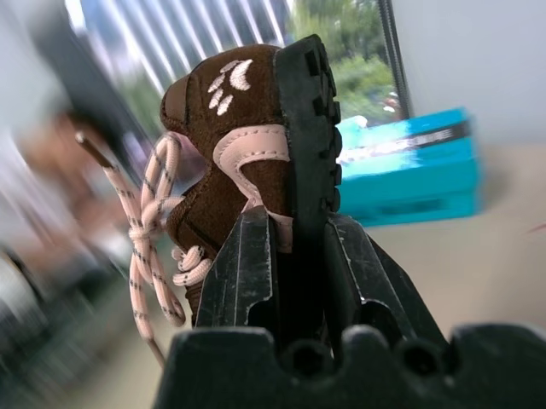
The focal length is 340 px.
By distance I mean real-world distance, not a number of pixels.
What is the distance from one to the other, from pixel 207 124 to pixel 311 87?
0.096 ft

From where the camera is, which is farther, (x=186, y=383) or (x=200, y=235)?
(x=200, y=235)

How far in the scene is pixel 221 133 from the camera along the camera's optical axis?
89 mm

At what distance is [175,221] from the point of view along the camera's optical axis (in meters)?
0.12

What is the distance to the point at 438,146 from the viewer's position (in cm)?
40.2

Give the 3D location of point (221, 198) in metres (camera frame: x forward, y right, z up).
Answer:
(0.108, -0.015, 0.002)

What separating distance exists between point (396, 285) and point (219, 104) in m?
0.06

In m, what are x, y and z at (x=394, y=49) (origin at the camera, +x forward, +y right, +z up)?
(0.630, 0.237, 0.290)

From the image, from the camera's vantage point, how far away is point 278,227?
8.7 cm

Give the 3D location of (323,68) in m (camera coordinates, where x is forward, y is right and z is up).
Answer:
(0.088, 0.014, 0.036)

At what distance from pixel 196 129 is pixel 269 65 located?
27mm

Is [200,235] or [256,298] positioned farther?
[200,235]

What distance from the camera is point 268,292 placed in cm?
6.2

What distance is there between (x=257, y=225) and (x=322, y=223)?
0.054 ft

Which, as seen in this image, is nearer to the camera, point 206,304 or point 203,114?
point 206,304

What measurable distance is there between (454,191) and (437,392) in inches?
15.43

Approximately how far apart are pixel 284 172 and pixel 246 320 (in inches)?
1.53

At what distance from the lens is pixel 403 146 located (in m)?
0.43

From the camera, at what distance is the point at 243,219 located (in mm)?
86

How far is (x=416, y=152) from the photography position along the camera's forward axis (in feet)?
1.34

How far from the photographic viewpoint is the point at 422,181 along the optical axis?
389 mm
